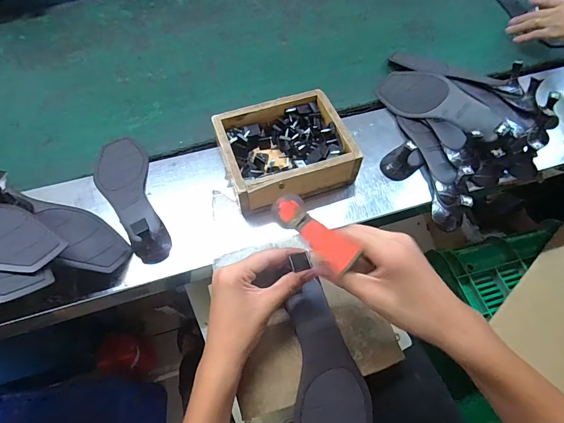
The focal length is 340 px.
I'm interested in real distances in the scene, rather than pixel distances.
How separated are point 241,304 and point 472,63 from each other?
0.665 m

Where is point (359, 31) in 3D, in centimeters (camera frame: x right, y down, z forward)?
(17.2, -40.0, 74.6)

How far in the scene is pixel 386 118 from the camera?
58.1 centimetres

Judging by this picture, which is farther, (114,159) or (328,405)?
(114,159)

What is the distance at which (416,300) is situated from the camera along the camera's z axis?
0.279 metres

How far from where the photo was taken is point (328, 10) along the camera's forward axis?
30.35 inches

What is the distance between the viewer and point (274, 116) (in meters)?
0.524

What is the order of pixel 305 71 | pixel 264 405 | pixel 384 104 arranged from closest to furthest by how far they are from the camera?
pixel 264 405 → pixel 384 104 → pixel 305 71

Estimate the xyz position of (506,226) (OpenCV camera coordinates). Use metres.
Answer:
(0.727, 0.048, 1.089)

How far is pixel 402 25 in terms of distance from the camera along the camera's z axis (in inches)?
29.43

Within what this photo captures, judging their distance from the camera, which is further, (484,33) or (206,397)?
(484,33)

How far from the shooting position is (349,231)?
315 mm

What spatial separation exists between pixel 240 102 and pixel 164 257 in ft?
1.102

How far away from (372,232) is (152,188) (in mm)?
345

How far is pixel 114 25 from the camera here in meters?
0.764

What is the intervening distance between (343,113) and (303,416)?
0.488 metres

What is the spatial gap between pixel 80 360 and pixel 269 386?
0.811 m

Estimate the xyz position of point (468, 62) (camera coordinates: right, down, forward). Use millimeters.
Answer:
(372, -296, 669)

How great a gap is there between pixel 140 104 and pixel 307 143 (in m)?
0.348

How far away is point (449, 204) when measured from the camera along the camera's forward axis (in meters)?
0.482

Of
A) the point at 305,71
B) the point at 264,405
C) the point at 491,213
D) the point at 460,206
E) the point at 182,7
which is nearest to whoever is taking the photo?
the point at 264,405

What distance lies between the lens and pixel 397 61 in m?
0.672

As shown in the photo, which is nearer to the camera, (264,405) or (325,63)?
(264,405)
